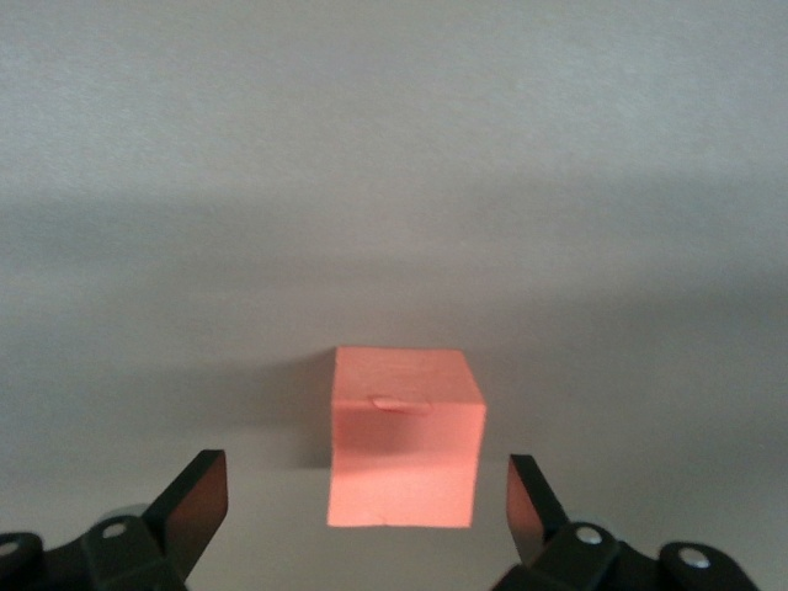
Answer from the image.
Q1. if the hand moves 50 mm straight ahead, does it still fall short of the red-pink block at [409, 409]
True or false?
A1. False

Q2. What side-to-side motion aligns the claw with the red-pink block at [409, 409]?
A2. 15 mm right

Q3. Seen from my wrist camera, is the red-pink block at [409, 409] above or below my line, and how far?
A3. 18 mm up

